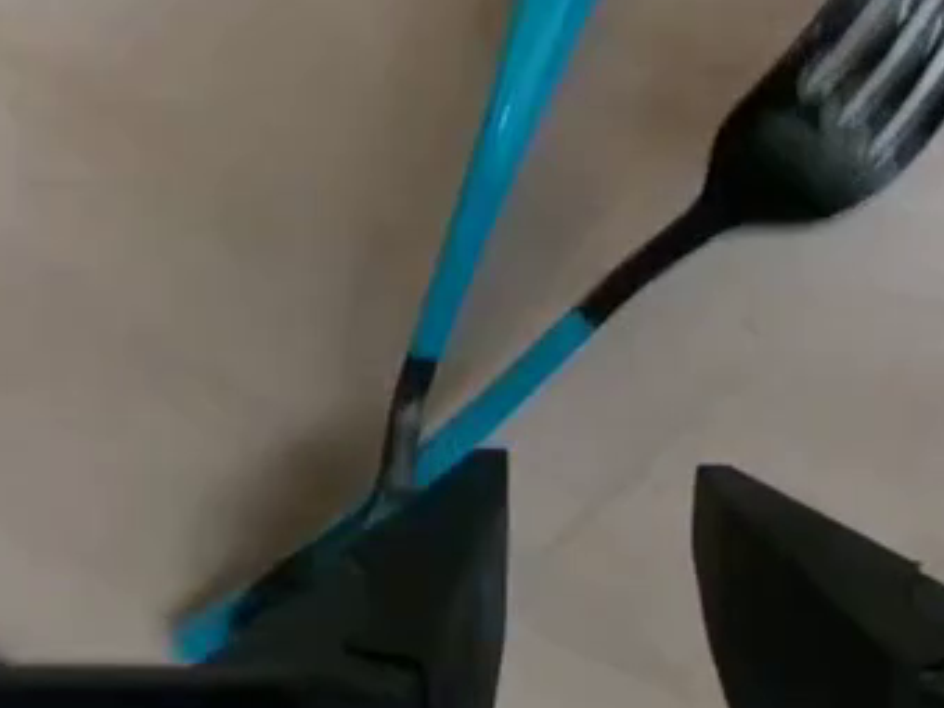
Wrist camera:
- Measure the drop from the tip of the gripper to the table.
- around 0.027 m
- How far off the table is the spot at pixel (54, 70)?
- around 0.000 m
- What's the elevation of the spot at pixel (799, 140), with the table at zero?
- around 0.020 m
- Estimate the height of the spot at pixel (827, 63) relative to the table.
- around 0.018 m
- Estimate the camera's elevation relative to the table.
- around 0.111 m
